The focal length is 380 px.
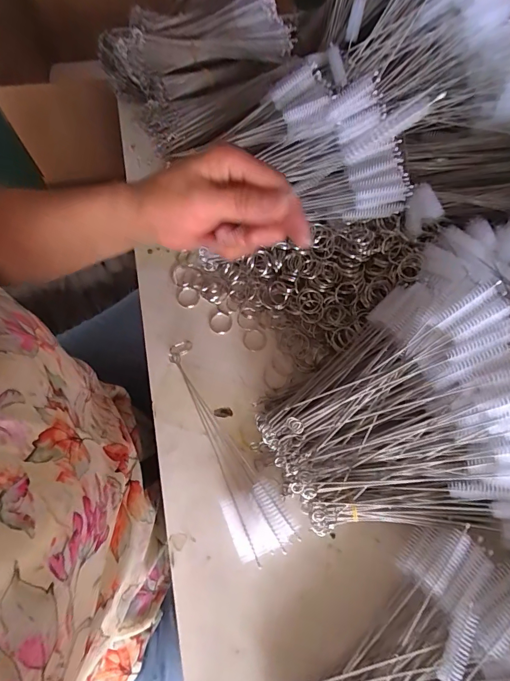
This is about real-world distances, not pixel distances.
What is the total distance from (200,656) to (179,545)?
0.261 ft

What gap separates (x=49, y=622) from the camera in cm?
17.7

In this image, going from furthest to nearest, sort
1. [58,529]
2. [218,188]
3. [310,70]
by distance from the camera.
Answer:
[310,70]
[218,188]
[58,529]

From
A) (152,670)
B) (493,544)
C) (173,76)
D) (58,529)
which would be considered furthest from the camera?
(173,76)

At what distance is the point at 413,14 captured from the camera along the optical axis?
17.45 inches

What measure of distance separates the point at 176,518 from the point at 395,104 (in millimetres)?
518

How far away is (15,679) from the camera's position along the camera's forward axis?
16.0 centimetres

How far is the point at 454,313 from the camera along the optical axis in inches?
12.01

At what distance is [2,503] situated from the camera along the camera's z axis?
0.591 ft

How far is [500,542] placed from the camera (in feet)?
0.98

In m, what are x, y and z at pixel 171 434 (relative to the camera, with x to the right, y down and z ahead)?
(-0.079, 0.090, 0.363)

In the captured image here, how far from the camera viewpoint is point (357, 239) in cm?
39.3

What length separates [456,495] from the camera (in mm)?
307

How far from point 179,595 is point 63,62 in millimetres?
1153

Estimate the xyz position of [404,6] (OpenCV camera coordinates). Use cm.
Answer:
(17.7, -39.5, 44.9)

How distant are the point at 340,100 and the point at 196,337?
0.956ft

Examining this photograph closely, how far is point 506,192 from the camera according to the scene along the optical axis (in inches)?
16.42

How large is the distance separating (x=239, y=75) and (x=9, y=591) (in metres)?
0.57

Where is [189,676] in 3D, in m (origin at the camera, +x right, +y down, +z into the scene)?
(-0.050, 0.258, 0.292)

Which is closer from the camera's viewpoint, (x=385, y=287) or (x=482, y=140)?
(x=385, y=287)

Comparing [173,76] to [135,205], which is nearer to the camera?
[135,205]

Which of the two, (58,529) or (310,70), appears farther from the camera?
(310,70)

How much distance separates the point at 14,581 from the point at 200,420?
20.4 cm
